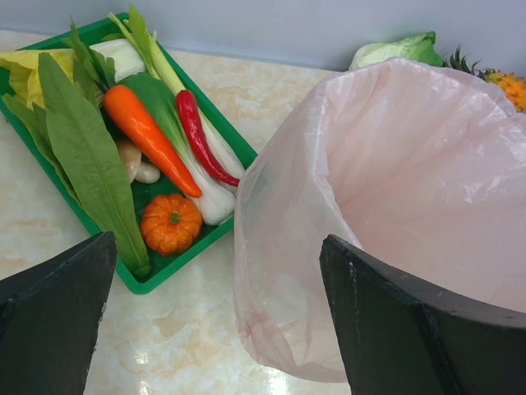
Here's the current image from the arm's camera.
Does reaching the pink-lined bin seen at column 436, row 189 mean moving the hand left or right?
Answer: right
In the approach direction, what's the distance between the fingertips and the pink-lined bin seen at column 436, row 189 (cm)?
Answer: 14.6
